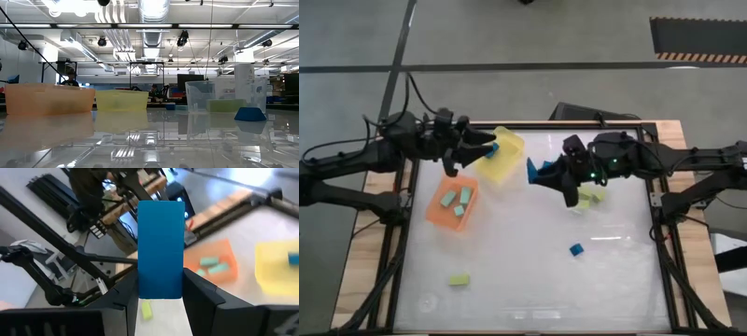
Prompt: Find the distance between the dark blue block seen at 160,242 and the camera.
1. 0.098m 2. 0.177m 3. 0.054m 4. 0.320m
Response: 1

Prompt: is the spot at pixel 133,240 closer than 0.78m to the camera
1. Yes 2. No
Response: 2

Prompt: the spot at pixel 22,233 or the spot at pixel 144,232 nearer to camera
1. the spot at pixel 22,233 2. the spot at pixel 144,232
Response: 2

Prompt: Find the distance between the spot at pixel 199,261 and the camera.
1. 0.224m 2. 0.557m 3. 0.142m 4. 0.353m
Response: 2

